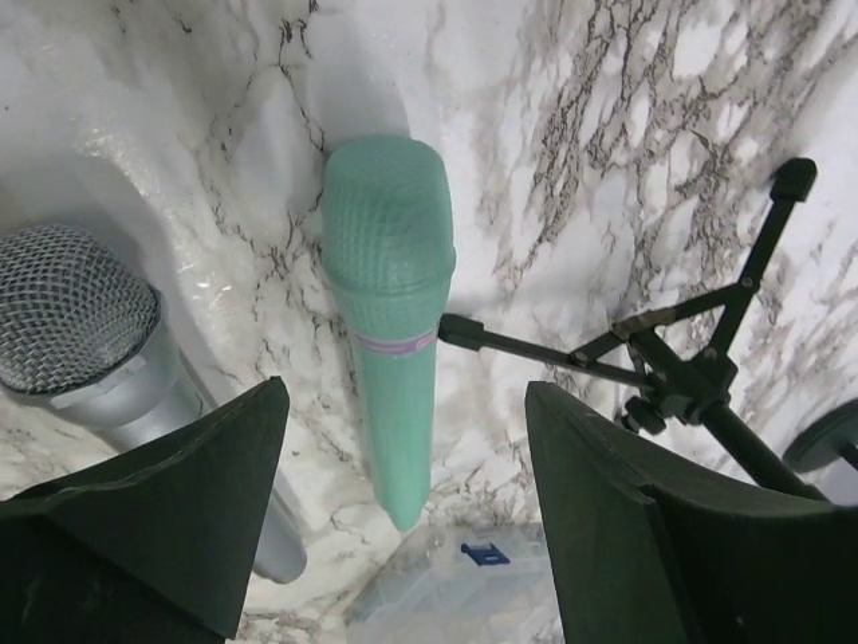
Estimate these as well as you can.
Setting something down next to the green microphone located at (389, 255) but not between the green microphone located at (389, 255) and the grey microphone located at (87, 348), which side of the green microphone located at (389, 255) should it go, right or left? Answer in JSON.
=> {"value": "right"}
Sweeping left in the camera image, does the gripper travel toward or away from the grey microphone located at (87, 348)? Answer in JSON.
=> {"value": "toward"}
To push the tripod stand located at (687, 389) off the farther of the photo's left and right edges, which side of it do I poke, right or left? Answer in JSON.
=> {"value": "right"}
